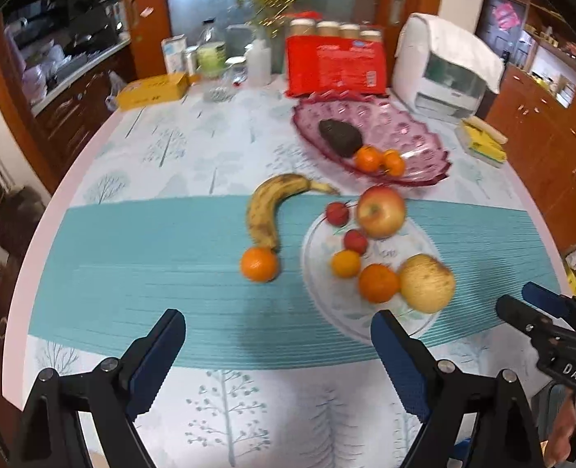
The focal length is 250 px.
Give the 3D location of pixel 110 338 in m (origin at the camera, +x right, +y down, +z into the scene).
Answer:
(-0.201, 0.118, 0.218)

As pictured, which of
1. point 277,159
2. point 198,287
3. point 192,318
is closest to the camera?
point 192,318

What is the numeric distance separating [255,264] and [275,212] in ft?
0.344

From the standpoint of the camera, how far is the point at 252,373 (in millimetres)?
220

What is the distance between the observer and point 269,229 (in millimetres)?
289

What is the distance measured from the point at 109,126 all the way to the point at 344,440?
737 millimetres

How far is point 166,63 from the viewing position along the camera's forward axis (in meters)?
0.540

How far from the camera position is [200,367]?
8.56 inches

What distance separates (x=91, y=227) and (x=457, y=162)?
0.722m

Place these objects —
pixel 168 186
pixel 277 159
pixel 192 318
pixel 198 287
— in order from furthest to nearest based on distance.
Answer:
pixel 277 159
pixel 168 186
pixel 198 287
pixel 192 318

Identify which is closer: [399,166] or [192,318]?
[192,318]

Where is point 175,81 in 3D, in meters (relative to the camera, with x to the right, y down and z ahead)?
(-0.273, -0.384, 0.501)

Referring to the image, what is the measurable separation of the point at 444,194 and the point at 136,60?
913mm

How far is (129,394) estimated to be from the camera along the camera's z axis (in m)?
0.055

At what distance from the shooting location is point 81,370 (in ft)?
0.613

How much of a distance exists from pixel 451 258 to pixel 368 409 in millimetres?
243

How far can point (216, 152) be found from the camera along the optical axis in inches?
15.84

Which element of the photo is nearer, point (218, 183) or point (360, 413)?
point (360, 413)

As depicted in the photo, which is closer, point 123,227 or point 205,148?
point 123,227

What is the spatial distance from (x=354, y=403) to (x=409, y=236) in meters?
0.234

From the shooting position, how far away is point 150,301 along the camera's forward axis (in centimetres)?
25.1

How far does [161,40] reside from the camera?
1.651ft

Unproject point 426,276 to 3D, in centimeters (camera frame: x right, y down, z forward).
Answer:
(14.7, 4.3, 23.6)
